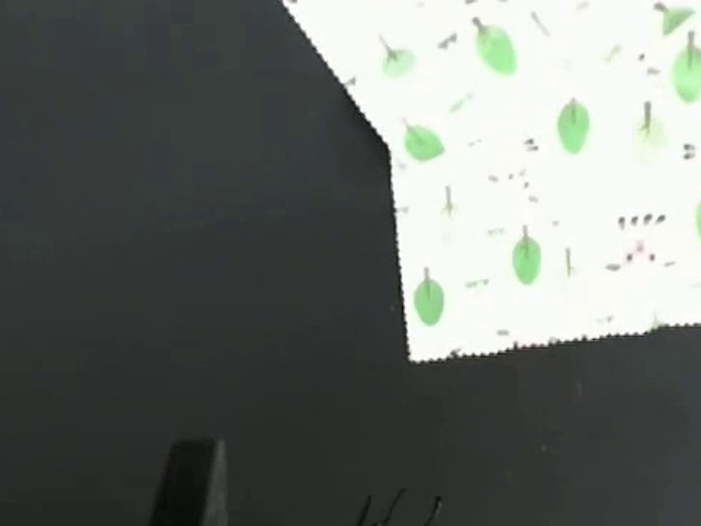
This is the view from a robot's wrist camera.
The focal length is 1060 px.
The camera sees point (42,471) at a depth of 421mm.
As the crow flies, point (90,374) to point (80,236) is 56mm.
Relative to the camera, point (608,481) sits at a depth of 443mm.
